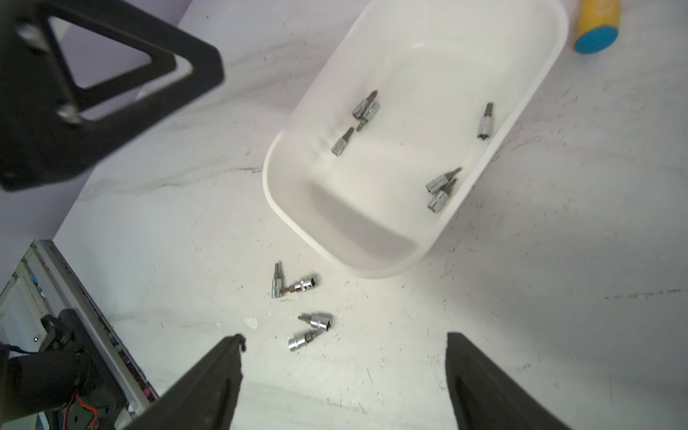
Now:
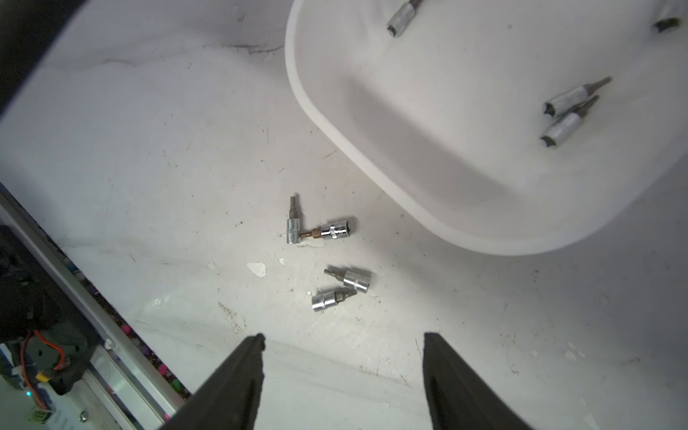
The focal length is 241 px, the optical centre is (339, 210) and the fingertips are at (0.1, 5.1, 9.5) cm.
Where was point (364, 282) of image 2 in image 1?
[325, 321]
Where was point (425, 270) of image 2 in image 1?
[369, 309]
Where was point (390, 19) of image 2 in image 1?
[332, 147]
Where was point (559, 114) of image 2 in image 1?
[434, 191]
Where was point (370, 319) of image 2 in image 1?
[333, 355]
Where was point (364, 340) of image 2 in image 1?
[329, 374]
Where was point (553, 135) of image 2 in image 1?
[431, 205]
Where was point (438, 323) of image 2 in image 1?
[382, 352]
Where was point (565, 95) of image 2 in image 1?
[434, 180]
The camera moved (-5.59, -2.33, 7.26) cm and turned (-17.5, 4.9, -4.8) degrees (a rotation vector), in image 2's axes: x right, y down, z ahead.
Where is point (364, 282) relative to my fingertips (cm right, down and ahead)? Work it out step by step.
In image 1: (325, 321)
Lens distortion: small
Without the rotation = (325, 321) rotated by (17.5, -4.9, 4.8) degrees = (300, 239)
Parallax in x = 300 - 364 = -64 px
Pixels from centre = 300 - 339 = -39 px
Depth = (focal length · move right - pixels from centre · move ahead) / parallax = (241 · (-5.59) - (-39) · 7.26) / (-64) = (-1347.19 - (-283.14)) / (-64) = -1064.05 / (-64) = 16.6 cm
Right of the camera ≈ 1.7 cm
Down from the camera ≈ 4.6 cm
From the fingertips = (right, down, depth) - fingertips = (1.7, 4.6, 16.6) - (0.1, 5.1, 9.5) = (1.6, -0.5, 7.1) cm
Between the fingers? no
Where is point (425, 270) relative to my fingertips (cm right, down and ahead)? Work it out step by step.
In image 1: (369, 309)
Lens distortion: small
Without the rotation = (369, 309) rotated by (17.5, -4.9, 4.8) degrees = (342, 231)
Parallax in x = 342 - 425 = -83 px
Pixels from centre = 342 - 339 = 3 px
Depth = (focal length · move right - pixels from centre · move ahead) / parallax = (241 · (-5.59) - 3 · 7.26) / (-83) = (-1347.19 - 21.78) / (-83) = -1368.97 / (-83) = 16.5 cm
Right of the camera ≈ 5.9 cm
Down from the camera ≈ 3.9 cm
From the fingertips = (right, down, depth) - fingertips = (5.9, 3.9, 16.5) - (0.1, 5.1, 9.5) = (5.8, -1.2, 7.0) cm
Between the fingers? no
